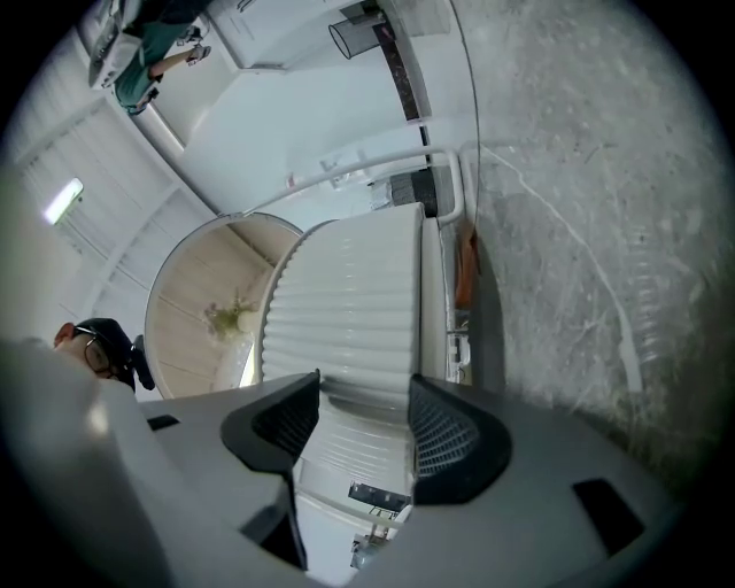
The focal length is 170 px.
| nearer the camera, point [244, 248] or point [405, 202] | point [405, 202] |
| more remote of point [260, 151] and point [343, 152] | point [260, 151] |
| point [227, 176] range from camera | 149.3 centimetres |
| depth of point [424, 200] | 103.0 centimetres |
